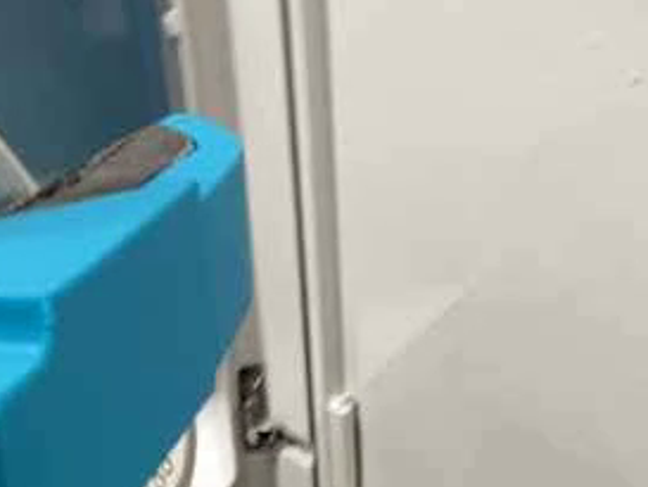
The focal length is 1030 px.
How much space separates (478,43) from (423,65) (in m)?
0.019

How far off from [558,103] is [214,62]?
126 mm

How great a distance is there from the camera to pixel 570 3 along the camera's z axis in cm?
20.5

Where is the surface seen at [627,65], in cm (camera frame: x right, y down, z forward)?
(5.7, -3.3, 19.7)

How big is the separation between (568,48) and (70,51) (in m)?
0.354

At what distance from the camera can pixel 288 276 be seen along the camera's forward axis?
1.015 ft

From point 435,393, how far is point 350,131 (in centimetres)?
7.2

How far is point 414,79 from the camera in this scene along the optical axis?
0.249 metres

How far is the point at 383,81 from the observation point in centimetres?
25.9

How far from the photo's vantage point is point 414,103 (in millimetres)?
251

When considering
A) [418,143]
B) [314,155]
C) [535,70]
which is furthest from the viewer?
[314,155]

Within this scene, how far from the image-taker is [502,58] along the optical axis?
224mm

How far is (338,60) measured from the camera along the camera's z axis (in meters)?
0.272

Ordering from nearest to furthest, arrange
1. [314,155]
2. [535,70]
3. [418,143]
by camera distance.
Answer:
[535,70]
[418,143]
[314,155]

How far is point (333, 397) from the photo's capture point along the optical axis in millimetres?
308

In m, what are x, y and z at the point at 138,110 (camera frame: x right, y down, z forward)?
(-0.091, -0.064, 0.532)

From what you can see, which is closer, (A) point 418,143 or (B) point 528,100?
(B) point 528,100

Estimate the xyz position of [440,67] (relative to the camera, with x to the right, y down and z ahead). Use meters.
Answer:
(0.027, -0.039, 0.240)

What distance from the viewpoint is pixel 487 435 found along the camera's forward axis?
25.8 centimetres

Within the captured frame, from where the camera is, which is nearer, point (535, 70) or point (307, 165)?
point (535, 70)

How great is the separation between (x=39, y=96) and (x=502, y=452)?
0.343 meters
